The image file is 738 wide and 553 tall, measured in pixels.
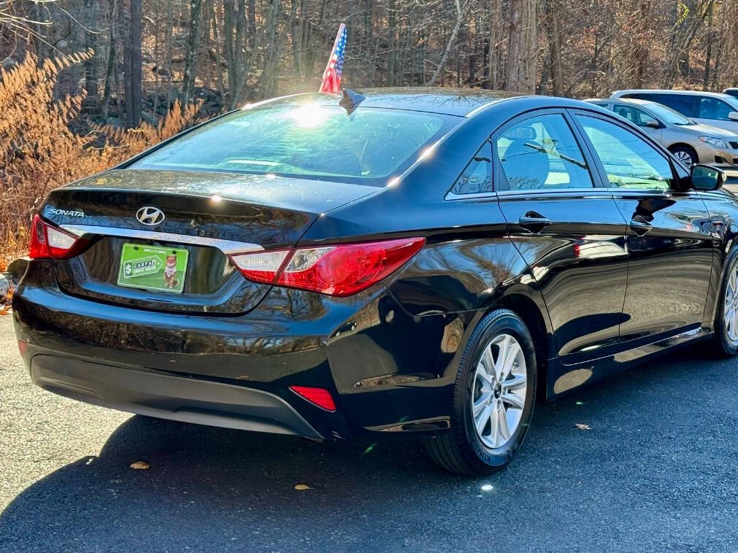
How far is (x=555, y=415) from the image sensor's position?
5288mm

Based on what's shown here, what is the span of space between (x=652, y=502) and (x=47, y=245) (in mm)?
2668

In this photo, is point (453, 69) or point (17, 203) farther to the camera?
point (453, 69)

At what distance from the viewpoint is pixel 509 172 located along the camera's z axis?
4538 millimetres

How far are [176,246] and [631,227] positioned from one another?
2580 millimetres

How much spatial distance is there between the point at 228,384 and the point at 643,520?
170cm

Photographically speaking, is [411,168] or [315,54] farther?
[315,54]

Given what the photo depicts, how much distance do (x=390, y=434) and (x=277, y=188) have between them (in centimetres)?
103

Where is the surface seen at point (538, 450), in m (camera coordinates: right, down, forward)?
(0.80, 0.82, 4.71)

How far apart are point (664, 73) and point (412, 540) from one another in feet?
134

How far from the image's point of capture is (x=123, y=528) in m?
3.69

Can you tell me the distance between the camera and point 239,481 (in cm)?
418

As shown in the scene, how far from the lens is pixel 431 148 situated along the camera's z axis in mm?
4216

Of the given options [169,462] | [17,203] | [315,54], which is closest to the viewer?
[169,462]

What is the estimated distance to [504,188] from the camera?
14.6ft

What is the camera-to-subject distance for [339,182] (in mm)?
3968

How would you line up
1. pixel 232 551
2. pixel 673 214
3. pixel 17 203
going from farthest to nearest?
pixel 17 203 > pixel 673 214 > pixel 232 551

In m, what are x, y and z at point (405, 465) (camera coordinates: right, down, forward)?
(0.16, 0.84, 4.43)

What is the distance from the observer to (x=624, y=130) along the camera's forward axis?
224 inches

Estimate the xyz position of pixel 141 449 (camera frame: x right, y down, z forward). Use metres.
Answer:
(-1.02, 0.78, 4.55)

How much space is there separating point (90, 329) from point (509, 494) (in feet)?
5.92

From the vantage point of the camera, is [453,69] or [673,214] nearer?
[673,214]

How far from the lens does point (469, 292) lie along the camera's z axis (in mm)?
4028
